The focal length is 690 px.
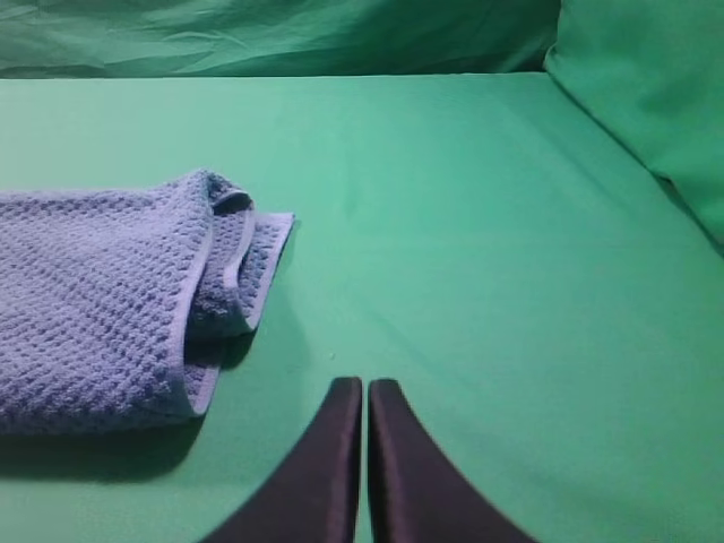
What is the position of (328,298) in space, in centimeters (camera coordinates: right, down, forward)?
(-1.2, 0.4, 39.4)

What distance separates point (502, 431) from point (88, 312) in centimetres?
20.4

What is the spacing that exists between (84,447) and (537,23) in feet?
1.991

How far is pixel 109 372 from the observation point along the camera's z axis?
0.297 m

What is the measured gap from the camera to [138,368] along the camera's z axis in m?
0.293

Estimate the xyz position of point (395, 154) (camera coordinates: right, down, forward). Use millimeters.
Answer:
(36, -108, 547)

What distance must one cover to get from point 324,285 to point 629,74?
1.051ft

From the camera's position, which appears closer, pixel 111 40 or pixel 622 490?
pixel 622 490

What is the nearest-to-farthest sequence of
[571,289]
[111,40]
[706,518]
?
[706,518] < [571,289] < [111,40]

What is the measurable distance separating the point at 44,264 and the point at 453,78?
455 millimetres

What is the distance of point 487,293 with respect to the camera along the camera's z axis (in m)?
0.393

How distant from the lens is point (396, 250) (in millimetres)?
433

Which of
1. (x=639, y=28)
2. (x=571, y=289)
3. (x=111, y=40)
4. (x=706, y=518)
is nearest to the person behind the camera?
(x=706, y=518)

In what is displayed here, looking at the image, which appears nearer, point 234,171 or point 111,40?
point 234,171

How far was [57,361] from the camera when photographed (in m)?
0.310

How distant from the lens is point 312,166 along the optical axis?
534mm

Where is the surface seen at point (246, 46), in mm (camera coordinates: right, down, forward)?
(-110, -259, 735)

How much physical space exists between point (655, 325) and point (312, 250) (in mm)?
202

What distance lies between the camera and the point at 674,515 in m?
0.269

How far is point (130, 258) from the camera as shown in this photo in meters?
0.361

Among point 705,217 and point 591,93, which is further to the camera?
point 591,93

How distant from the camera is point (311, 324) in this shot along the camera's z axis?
375mm

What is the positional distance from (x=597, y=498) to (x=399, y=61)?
1.846ft
